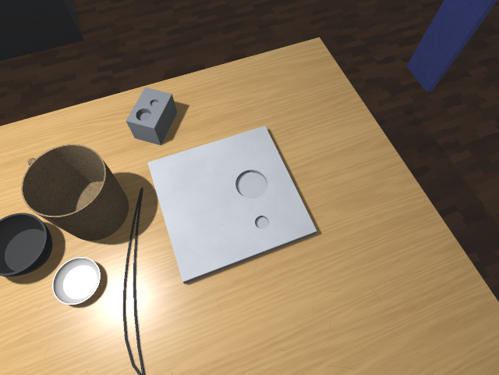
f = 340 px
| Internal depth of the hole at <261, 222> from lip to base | 0.6 cm |
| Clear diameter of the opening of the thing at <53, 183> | 9.5 cm |
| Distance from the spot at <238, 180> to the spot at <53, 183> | 25.6 cm |
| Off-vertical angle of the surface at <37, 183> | 1 deg |
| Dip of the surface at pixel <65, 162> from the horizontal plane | 89 deg |
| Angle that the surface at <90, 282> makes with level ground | 0 deg |
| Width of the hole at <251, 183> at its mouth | 4.8 cm |
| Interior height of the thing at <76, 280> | 1.1 cm |
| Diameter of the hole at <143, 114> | 2.3 cm |
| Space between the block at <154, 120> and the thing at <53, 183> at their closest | 8.4 cm |
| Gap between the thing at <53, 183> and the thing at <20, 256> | 1.2 cm |
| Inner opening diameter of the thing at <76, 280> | 5.8 cm |
